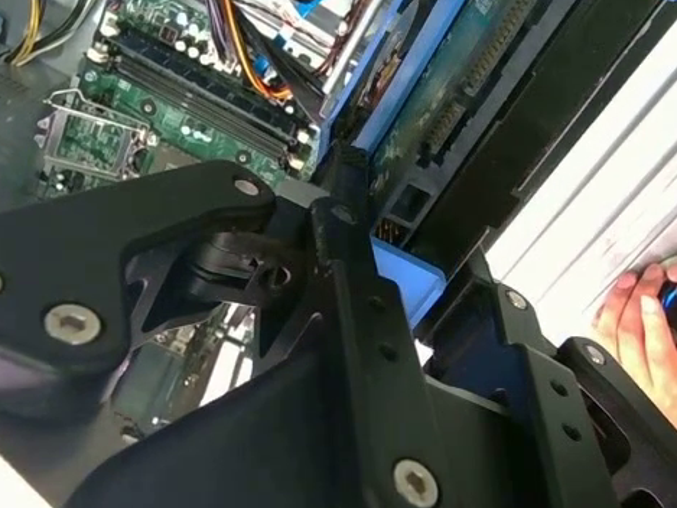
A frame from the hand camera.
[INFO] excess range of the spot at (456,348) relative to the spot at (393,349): 45 mm
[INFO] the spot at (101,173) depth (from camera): 439 mm
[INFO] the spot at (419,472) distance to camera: 65 mm
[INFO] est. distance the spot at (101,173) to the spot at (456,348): 384 mm
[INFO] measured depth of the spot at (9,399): 64 mm
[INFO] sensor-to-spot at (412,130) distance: 133 mm
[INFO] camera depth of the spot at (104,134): 424 mm
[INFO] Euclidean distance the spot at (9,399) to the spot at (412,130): 98 mm
